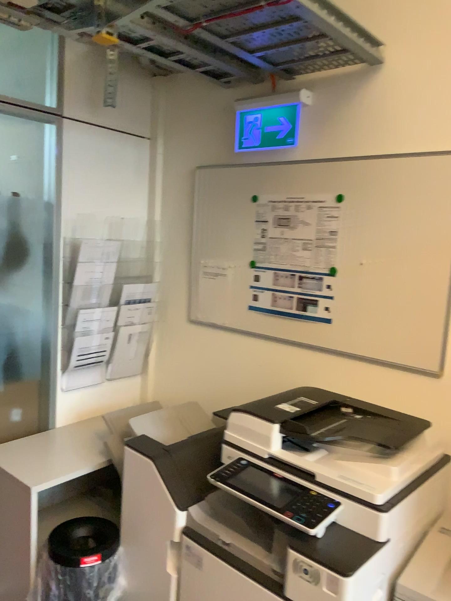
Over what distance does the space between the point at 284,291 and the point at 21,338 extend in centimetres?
118

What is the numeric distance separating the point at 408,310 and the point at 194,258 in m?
1.04

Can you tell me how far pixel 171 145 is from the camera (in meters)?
2.46

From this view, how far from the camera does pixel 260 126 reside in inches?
81.7

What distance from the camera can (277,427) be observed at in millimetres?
1622

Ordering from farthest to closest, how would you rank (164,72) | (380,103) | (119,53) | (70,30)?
(164,72), (119,53), (380,103), (70,30)

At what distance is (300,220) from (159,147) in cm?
93

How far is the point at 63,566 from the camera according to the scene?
1750mm

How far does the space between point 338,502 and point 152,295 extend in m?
1.50

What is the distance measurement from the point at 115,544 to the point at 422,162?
1825 mm

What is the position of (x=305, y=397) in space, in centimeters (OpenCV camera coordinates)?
(29, 37, 181)

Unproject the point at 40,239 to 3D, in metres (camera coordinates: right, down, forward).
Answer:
(-0.82, -0.24, 2.22)

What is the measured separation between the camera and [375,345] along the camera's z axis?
1.83 meters

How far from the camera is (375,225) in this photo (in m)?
1.80

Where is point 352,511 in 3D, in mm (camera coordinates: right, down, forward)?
(347, 591, 1355)

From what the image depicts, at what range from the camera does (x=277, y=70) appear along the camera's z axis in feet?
6.34

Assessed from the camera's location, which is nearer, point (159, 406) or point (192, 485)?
point (192, 485)

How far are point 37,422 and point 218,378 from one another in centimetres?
86

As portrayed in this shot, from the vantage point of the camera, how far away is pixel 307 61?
1.84 meters

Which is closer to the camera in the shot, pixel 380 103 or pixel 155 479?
pixel 155 479

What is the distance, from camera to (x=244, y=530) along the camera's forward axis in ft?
4.99

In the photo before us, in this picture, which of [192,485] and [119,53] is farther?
[119,53]

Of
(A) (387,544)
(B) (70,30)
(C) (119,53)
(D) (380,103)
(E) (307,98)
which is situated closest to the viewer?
(A) (387,544)
